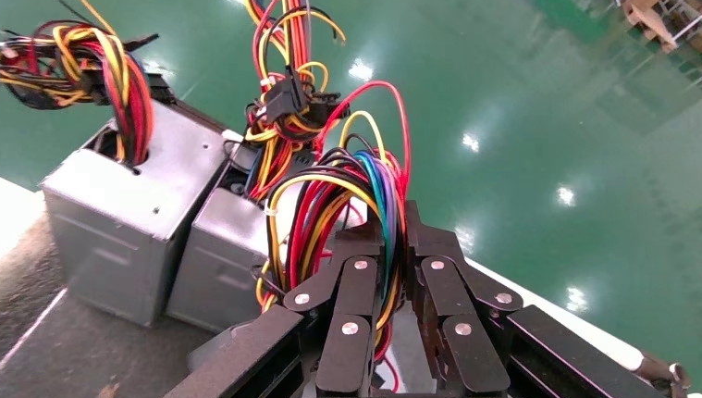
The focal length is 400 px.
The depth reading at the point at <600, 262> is 5.8 feet.
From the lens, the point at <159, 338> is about 1.1 feet away.
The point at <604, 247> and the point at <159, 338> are 6.6 feet apart.
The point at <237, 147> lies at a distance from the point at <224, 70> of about 4.1 feet.
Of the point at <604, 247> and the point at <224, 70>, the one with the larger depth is the point at <604, 247>.
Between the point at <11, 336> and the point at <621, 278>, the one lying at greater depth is the point at <621, 278>.
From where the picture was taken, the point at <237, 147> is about 0.9 feet away.
